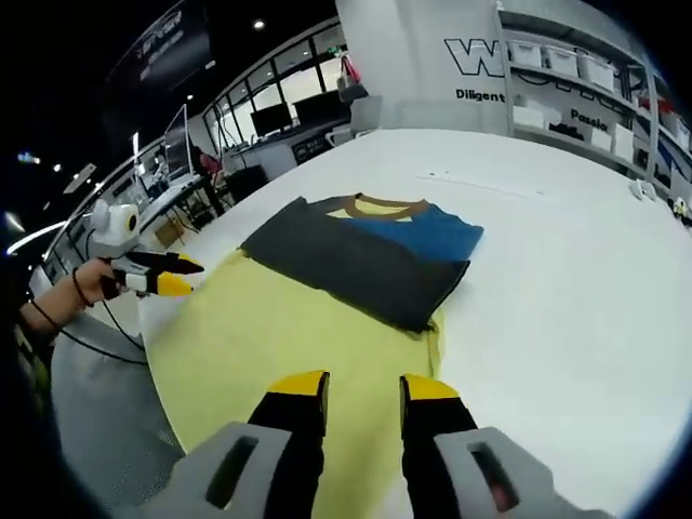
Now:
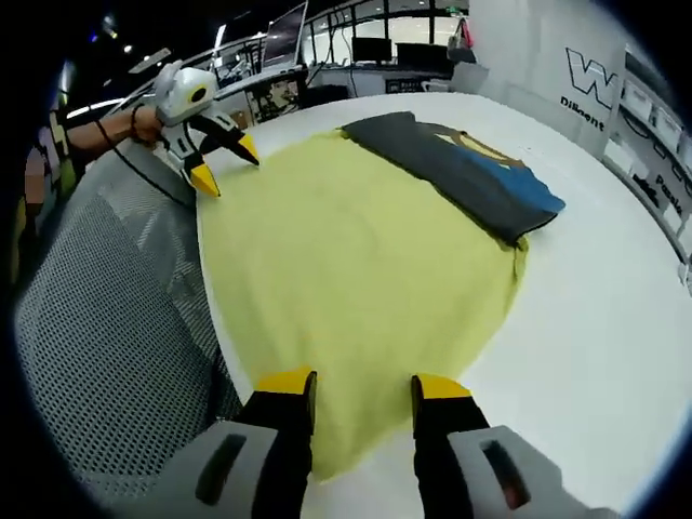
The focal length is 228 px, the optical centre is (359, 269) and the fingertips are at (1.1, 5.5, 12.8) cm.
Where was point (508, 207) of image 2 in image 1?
[413, 279]
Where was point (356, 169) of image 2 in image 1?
[258, 299]
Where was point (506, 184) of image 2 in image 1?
[409, 245]
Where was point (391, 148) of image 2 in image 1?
[286, 257]
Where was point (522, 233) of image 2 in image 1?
[432, 310]
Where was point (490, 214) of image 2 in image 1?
[392, 304]
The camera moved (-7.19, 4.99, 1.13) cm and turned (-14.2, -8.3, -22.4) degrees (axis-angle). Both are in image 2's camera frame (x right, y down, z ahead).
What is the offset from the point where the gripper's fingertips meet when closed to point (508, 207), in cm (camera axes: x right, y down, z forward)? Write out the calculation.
Same point in image 1: (413, 279)
Lens distortion: too large to triangulate
Depth by eye ≈ 19.6 cm
Right of the camera ≈ 15.7 cm
Down from the camera ≈ -6.6 cm
From the fingertips = (right, down, depth) − fingertips = (15.7, -6.6, 19.6) − (1.1, 5.5, 12.8) = (14.6, -12.1, 6.8) cm
Between the fingers? no
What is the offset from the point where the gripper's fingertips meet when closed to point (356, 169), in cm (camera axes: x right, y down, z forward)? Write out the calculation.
Same point in image 1: (258, 299)
Lens distortion: too large to triangulate
Depth by eye ≈ 25.1 cm
Right of the camera ≈ -0.4 cm
Down from the camera ≈ -11.9 cm
From the fingertips = (right, down, depth) − fingertips = (-0.4, -11.9, 25.1) − (1.1, 5.5, 12.8) = (-1.5, -17.4, 12.3) cm
Between the fingers? no
